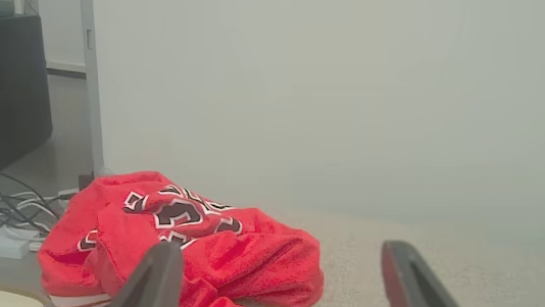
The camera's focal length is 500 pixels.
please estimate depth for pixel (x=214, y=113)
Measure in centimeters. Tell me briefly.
About 89.8 cm from the camera.

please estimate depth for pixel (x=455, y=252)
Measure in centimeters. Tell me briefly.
About 46.0 cm from the camera.

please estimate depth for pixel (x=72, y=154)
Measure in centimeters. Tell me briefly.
About 194.6 cm from the camera.

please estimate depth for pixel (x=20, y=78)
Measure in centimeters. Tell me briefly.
About 183.4 cm from the camera.

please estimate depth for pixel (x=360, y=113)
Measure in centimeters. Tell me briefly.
About 80.6 cm from the camera.

